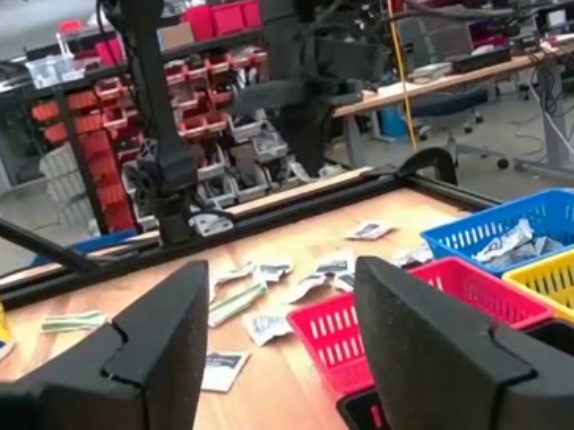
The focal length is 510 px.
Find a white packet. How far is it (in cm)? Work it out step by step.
Pixel: (265, 326)
Edges: (248, 332), (284, 315)
Size in the image = √((284 - 248)² + (332 - 315)²) = 40 px
Actual size ≈ 4.0 cm
Depth = focal length · actual size / size in the image = 510 · 4.0 / 40 = 51.0 cm
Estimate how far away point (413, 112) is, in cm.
326.0
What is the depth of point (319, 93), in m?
0.478
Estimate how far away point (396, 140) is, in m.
3.845
